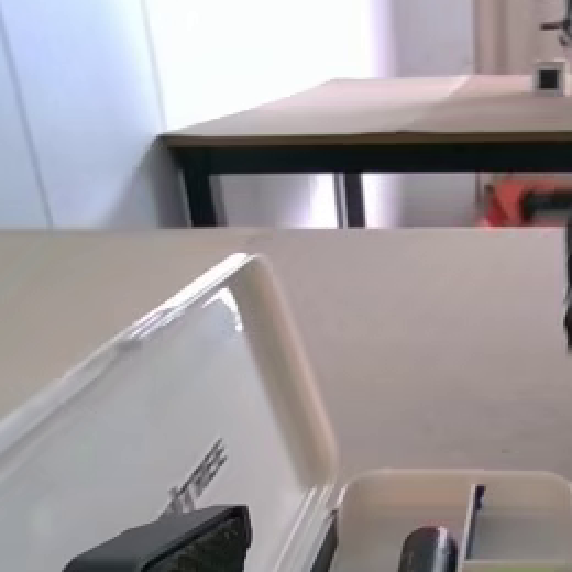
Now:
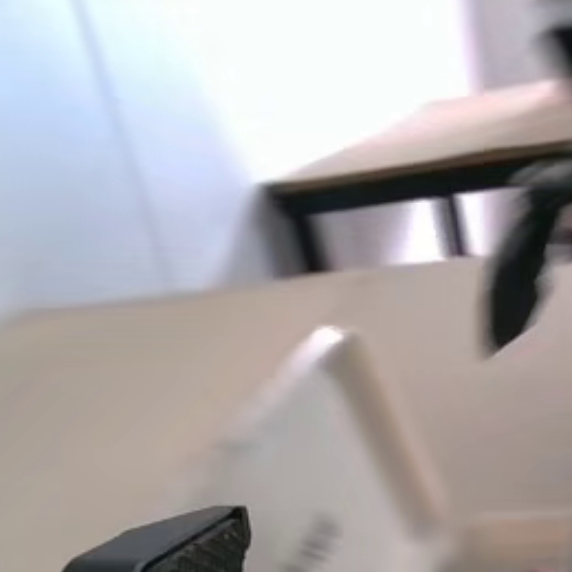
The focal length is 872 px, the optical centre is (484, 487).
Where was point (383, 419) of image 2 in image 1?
[280, 358]
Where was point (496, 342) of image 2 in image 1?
moved
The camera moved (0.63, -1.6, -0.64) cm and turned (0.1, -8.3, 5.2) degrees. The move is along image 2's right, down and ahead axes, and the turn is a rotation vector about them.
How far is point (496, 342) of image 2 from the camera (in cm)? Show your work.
In image 1: it moved, so can't triangulate
Depth by eye ~ 34.0 cm
